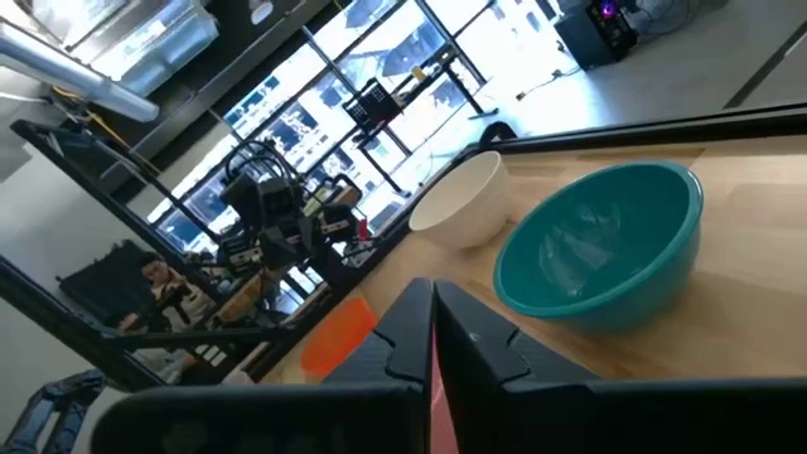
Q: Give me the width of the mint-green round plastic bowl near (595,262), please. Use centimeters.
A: The mint-green round plastic bowl near (595,262) has a width of 14.2 centimeters.
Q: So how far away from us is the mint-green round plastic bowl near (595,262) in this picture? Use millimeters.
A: The mint-green round plastic bowl near (595,262) sits 342 millimeters from the camera.
